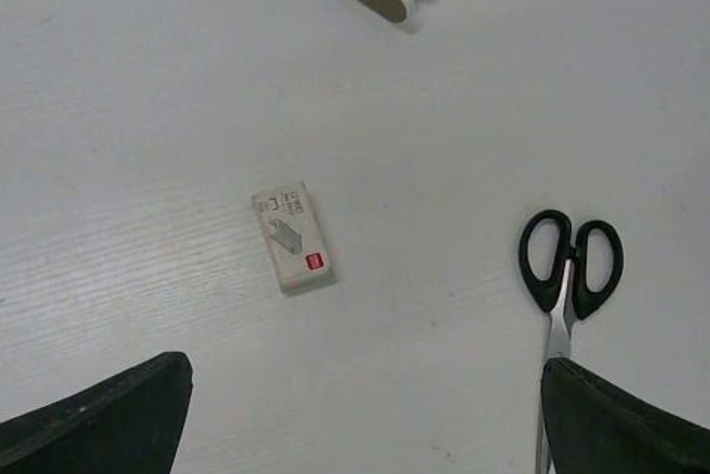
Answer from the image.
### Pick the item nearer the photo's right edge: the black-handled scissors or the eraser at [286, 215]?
The black-handled scissors

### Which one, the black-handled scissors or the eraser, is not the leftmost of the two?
The black-handled scissors

